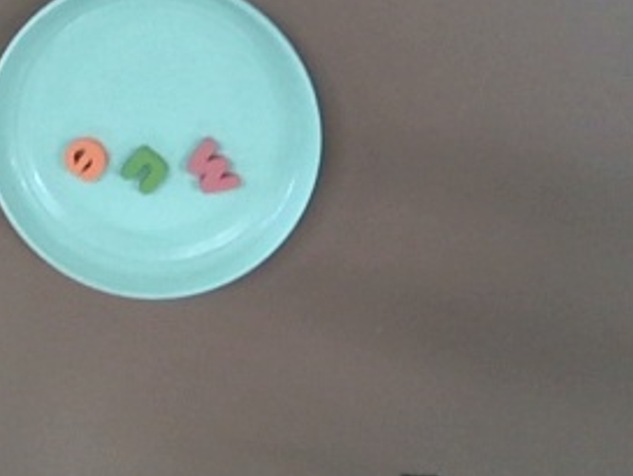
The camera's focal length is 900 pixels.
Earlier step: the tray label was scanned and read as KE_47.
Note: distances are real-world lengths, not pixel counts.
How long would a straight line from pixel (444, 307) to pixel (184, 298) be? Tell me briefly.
Estimated: 6.6 in.
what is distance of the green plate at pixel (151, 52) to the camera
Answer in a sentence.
I'd estimate 20.3 in.
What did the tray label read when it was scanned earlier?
KE_47
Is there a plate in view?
Yes, there is.
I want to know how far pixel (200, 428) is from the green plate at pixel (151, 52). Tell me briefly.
About 10.3 in.
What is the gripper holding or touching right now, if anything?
Nothing that can be seen.
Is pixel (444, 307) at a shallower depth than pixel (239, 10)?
no
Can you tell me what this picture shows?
A pale turquoise plate holding three small letter-like pieces, one orange, one green and one pink, sits on a plain brownish-grey surface.
